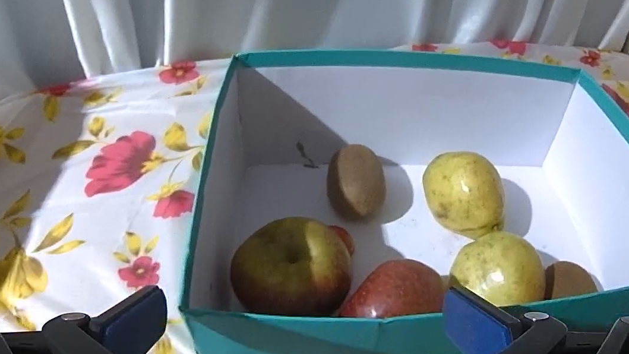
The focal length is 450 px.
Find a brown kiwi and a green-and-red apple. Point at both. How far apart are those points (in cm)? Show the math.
Brown kiwi: pixel (355, 179), depth: about 31.6 cm
Green-and-red apple: pixel (292, 264), depth: about 23.7 cm
Offset across the image: about 6.4 cm
Depth offset = 31.6 - 23.7 = 7.9 cm
Total distance = sqrt(offset across the image^2 + depth offset^2) = sqrt(6.4^2 + 7.9^2) = 10.2 cm
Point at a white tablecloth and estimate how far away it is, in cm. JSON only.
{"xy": [24, 195], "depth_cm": 35.2}
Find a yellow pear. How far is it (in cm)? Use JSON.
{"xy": [462, 195], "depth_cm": 28.6}
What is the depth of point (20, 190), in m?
0.355
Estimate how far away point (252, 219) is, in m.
0.334
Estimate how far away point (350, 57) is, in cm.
30.9
